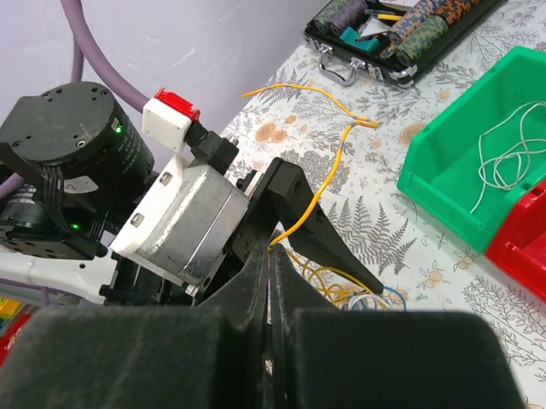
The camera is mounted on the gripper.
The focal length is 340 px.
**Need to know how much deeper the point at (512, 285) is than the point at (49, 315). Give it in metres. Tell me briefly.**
By about 0.282 metres.

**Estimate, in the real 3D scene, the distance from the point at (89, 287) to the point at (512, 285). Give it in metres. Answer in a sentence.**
They're about 0.457 metres apart.

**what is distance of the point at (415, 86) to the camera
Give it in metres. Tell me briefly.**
Maybe 0.493 metres.

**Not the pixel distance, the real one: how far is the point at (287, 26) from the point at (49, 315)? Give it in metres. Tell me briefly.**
Roughly 0.818 metres in a straight line.

